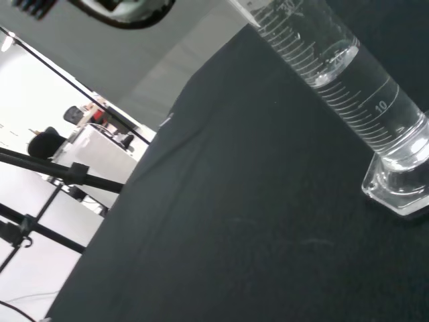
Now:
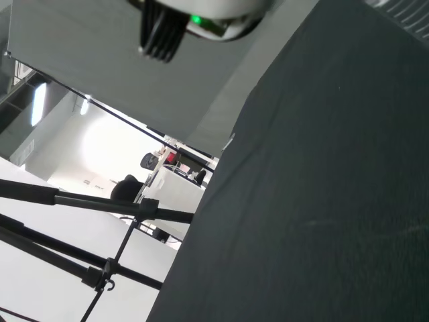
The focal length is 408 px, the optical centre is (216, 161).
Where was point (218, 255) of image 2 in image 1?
[147, 231]
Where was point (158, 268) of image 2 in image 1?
[72, 227]
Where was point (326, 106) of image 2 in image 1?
[261, 117]
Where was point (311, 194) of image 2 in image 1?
[239, 194]
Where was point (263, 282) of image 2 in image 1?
[188, 262]
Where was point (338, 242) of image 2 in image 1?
[255, 240]
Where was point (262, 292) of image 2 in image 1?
[186, 271]
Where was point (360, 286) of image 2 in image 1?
[267, 278]
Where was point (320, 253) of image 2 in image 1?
[239, 246]
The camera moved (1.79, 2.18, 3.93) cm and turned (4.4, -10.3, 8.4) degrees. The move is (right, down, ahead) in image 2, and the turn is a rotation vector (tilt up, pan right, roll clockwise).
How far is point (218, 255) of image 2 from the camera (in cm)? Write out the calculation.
Same point in image 1: (147, 231)
Lens distortion: small
Corrected for the turn = (147, 231) rotated by (-4.4, 10.3, -8.4) degrees = (234, 267)
Shift in x = 234 − 218 = 16 px
Pixels from centre = 234 − 216 = 18 px
Depth = (focal length × move right − pixels from centre × move ahead) / shift = (408 × 1.79 − 18 × 3.93) / 16 = (730.32 − 70.74) / 16 = 659.58 / 16 = 41.2 cm
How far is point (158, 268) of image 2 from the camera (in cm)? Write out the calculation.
Same point in image 1: (72, 227)
Lens distortion: small
Corrected for the turn = (72, 227) rotated by (-4.4, 10.3, -8.4) degrees = (161, 271)
Shift in x = 161 − 158 = 3 px, too small to triangulate
Depth by eye ≈ 228.5 cm
